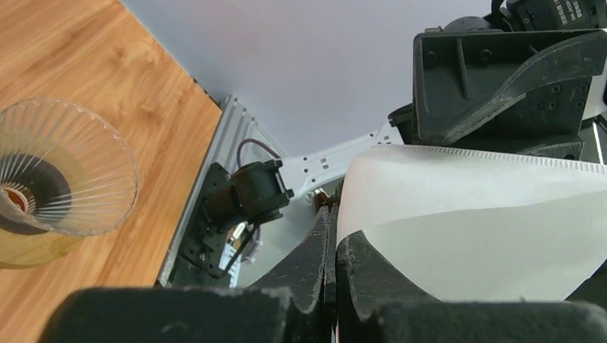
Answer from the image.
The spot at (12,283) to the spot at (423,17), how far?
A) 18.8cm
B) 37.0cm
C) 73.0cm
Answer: C)
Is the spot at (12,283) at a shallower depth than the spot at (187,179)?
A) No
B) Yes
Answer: B)
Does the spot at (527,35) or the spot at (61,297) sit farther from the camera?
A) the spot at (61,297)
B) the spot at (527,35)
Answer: A)
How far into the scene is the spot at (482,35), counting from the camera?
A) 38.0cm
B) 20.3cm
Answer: B)
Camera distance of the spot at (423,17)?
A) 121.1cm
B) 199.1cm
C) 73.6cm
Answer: C)
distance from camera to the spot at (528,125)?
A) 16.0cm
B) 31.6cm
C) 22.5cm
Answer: C)
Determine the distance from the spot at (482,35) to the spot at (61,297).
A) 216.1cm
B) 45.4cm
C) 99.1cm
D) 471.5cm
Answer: B)
